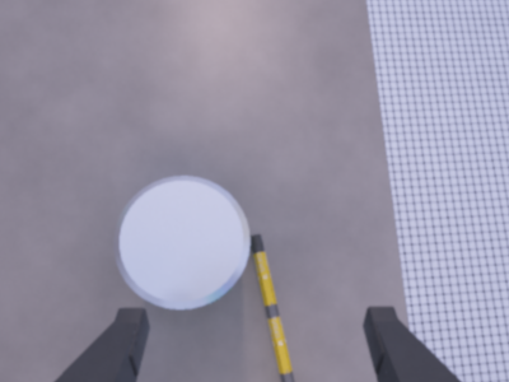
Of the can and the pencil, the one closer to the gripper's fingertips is the can.
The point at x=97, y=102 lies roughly 275 mm from the fingertips.
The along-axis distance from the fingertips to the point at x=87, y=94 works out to 244 mm.
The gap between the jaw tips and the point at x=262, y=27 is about 308 mm.
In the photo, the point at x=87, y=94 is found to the left of the gripper.
